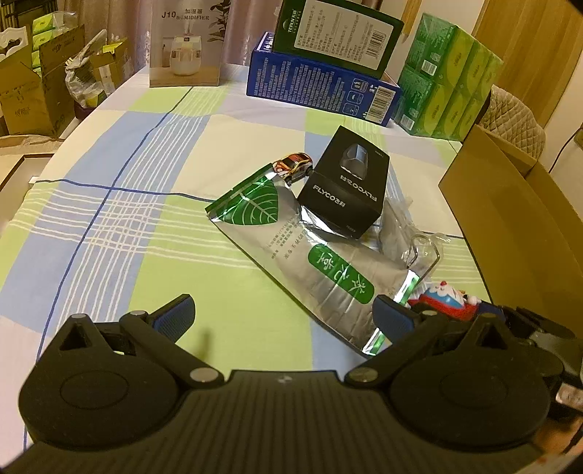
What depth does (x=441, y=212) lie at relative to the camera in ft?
1.176

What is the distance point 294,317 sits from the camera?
21.4cm

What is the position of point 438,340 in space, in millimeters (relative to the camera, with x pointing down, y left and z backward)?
(36, -51, -74)

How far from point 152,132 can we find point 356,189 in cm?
27.8

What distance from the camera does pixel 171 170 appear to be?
0.953 ft

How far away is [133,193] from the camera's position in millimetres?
258

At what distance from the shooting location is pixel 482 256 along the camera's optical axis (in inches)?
11.55

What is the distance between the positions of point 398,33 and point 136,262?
50.2 centimetres

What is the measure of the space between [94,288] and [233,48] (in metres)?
1.429

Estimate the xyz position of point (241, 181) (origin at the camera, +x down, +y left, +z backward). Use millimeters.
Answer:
(-57, 49, -303)

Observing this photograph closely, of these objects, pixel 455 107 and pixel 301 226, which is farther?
pixel 455 107

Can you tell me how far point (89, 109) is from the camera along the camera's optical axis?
729 millimetres

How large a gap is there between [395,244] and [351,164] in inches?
3.98

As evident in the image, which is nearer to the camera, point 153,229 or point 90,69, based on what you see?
point 153,229

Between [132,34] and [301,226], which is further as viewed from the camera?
[132,34]

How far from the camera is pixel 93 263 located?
0.198 m

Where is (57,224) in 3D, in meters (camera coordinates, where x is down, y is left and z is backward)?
(-0.008, 0.236, -0.209)

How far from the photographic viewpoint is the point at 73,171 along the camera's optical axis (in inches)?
10.01

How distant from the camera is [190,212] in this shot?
0.260 meters

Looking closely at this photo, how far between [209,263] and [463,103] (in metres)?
0.624

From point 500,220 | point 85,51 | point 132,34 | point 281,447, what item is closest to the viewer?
point 281,447

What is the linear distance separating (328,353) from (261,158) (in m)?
0.244

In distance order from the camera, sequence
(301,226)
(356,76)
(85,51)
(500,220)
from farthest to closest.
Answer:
(85,51)
(356,76)
(500,220)
(301,226)
